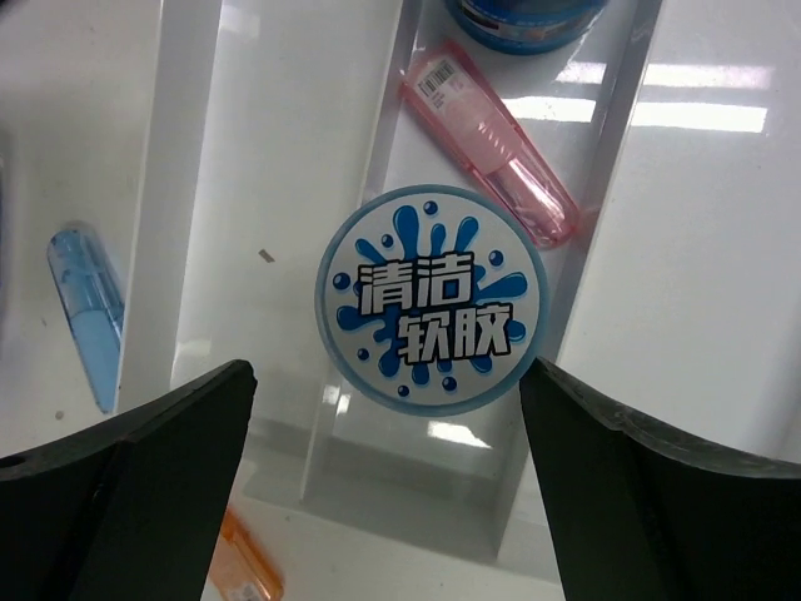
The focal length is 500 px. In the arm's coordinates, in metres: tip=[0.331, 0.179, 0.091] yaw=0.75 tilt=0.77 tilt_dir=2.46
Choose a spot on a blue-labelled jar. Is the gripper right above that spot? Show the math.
Blue-labelled jar: pixel (432, 313)
Going straight down, the gripper lands at: (385, 368)
Error right in the image ≈ 0.016 m
Error up in the image ≈ 0.018 m
Image right, in the arm's axes = (cos(yaw), sin(yaw)) = (cos(0.75), sin(0.75)) = (0.732, 0.682)
Image up, in the arm's axes = (-sin(yaw), cos(yaw)) = (-0.682, 0.732)
Move = error right × image right + error up × image up = 0.016 × (0.732, 0.682) + 0.018 × (-0.682, 0.732) = (-0.001, 0.024) m
Goal = tip + move = (0.331, 0.179) + (-0.001, 0.024) = (0.330, 0.203) m
Distance to move = √((-0.001)² + 0.024²) = 0.024 m
Lined up (within 0.02 m)? 0.024 ≥ 0.02, so no
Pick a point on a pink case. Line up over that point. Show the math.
Pink case: pixel (491, 140)
Going straight down, the gripper lands at: (385, 368)
Error right in the image ≈ 0.033 m
Error up in the image ≈ 0.075 m
Image right, in the arm's axes = (cos(yaw), sin(yaw)) = (cos(0.75), sin(0.75)) = (0.732, 0.682)
Image up, in the arm's axes = (-sin(yaw), cos(yaw)) = (-0.682, 0.732)
Move = error right × image right + error up × image up = 0.033 × (0.732, 0.682) + 0.075 × (-0.682, 0.732) = (-0.027, 0.077) m
Goal = tip + move = (0.331, 0.179) + (-0.027, 0.077) = (0.304, 0.256) m
Distance to move = √((-0.027)² + 0.077²) = 0.082 m
Lined up to begin with (within 0.02 m)? 0.082 ≥ 0.02, so no
